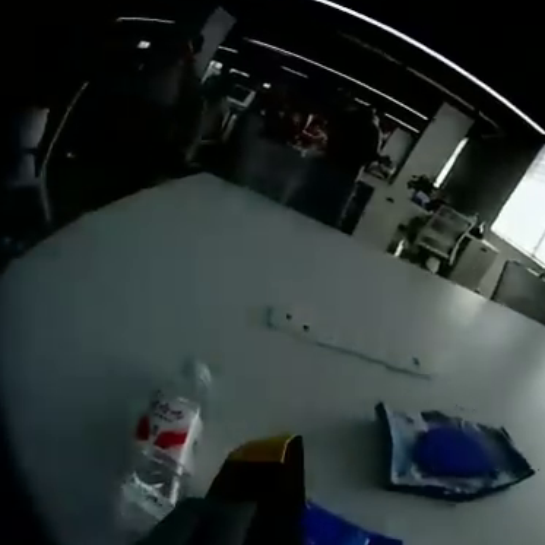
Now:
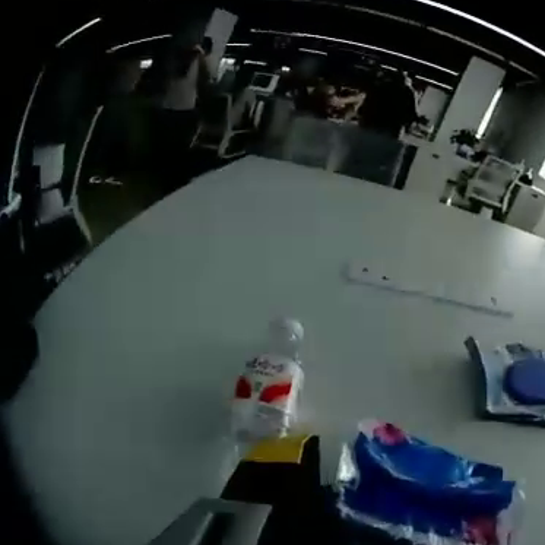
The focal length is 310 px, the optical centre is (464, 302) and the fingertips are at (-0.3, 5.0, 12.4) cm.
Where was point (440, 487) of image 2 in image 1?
out of view
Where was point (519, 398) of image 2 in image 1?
[428, 469]
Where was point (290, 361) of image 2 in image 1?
[189, 409]
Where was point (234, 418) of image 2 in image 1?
[133, 457]
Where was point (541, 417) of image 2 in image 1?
[452, 490]
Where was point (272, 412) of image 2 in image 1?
[166, 460]
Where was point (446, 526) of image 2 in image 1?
out of view
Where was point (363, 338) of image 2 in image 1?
[272, 390]
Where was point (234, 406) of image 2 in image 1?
[133, 446]
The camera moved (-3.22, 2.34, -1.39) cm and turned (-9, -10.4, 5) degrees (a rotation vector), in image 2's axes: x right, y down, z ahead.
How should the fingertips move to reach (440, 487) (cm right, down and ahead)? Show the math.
Match in image 1: out of view, so can't triangulate
Estimated depth ≈ 19.7 cm
Right of the camera ≈ -1.8 cm
Down from the camera ≈ 13.5 cm
From the fingertips = (right, down, depth) - fingertips = (-1.8, 13.5, 19.7) - (-0.3, 5.0, 12.4) = (-1.5, 8.5, 7.3) cm
If I closed now, would that point be between the fingertips? no
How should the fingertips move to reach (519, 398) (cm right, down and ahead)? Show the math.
Match in image 1: (428, 469)
Lens distortion: too large to triangulate
Estimated depth ≈ 35.2 cm
Right of the camera ≈ 6.5 cm
Down from the camera ≈ 11.4 cm
From the fingertips = (right, down, depth) - fingertips = (6.5, 11.4, 35.2) - (-0.3, 5.0, 12.4) = (6.8, 6.4, 22.8) cm
If I closed now, would that point be between the fingertips? no
